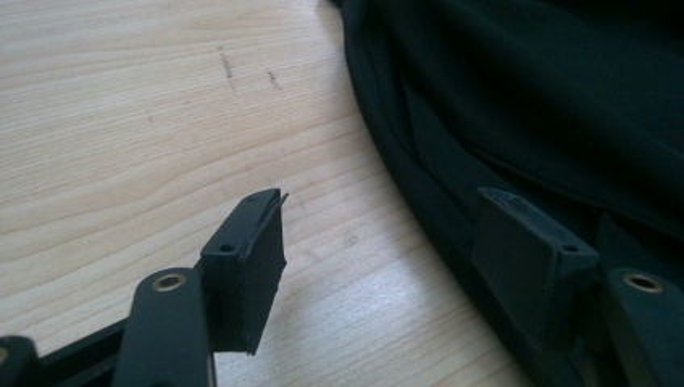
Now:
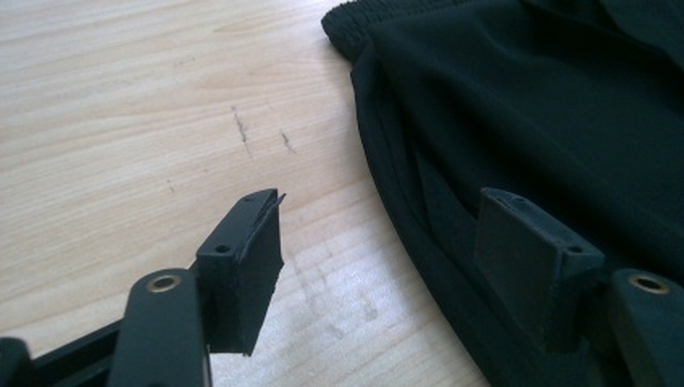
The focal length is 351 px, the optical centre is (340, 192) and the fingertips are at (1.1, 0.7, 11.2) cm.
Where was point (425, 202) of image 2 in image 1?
[413, 132]
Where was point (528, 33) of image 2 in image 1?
out of view
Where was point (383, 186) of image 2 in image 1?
[373, 124]
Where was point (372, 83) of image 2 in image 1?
[362, 14]
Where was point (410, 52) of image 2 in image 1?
out of view
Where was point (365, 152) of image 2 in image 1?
[355, 93]
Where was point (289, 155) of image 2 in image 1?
[275, 91]
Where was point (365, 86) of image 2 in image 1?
[354, 18]
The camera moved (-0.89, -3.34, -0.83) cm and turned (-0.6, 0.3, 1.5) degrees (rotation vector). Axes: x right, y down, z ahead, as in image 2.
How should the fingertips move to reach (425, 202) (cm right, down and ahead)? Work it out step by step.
Match in image 1: (413, 132)
Lens distortion: small
With the camera's turn undone = (413, 132) rotated by (0.6, -0.3, -1.5) degrees = (410, 126)
Parallax in y = 126 - 202 = -76 px
Pixels from centre = 126 - 192 = -66 px
Depth = (focal length * move down - pixels from centre * move ahead) / parallax = (351 * (-3.34) - (-66) * (-0.83)) / (-76) = (-1172.34 - 54.78) / (-76) = -1227.12 / (-76) = 16.1 cm
Right of the camera = (x - centre x) * depth / focal length = (425 - 340) * 16.1 / 351 = 3.9 cm
Down from the camera = (y - centre y) * depth / focal length = (202 - 192) * 16.1 / 351 = 0.5 cm
From the fingertips = (right, down, depth) - fingertips = (3.9, 0.5, 16.1) - (1.1, 0.7, 11.2) = (2.8, -0.2, 4.9) cm
Between the fingers? no
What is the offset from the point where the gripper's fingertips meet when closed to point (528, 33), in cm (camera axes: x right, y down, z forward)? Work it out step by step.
Match in image 1: out of view, so can't triangulate
Estimated depth ≈ 19.7 cm
Right of the camera ≈ 10.7 cm
Down from the camera ≈ -9.1 cm
From the fingertips = (right, down, depth) - fingertips = (10.7, -9.1, 19.7) - (1.1, 0.7, 11.2) = (9.6, -9.8, 8.5) cm
Between the fingers? no
